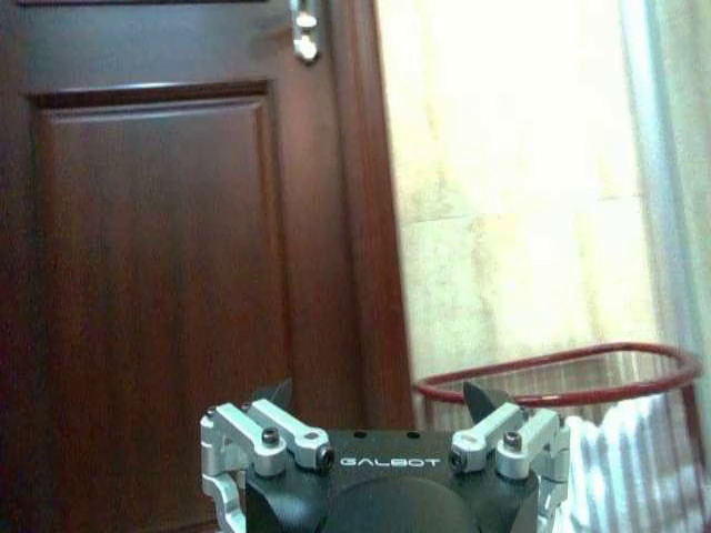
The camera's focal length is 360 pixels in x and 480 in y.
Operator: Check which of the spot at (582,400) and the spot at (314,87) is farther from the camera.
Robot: The more distant is the spot at (314,87).
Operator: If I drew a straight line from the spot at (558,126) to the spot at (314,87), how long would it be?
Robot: Roughly 0.478 m in a straight line.
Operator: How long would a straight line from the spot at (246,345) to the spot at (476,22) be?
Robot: Roughly 0.630 m in a straight line.
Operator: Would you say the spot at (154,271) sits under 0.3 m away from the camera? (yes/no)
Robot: no
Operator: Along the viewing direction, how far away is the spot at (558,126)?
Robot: Roughly 0.691 m from the viewpoint.
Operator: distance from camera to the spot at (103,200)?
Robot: The depth is 0.657 m.
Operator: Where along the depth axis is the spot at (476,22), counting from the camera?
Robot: About 0.683 m.
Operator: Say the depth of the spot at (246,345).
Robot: The camera is 0.674 m from the spot at (246,345).
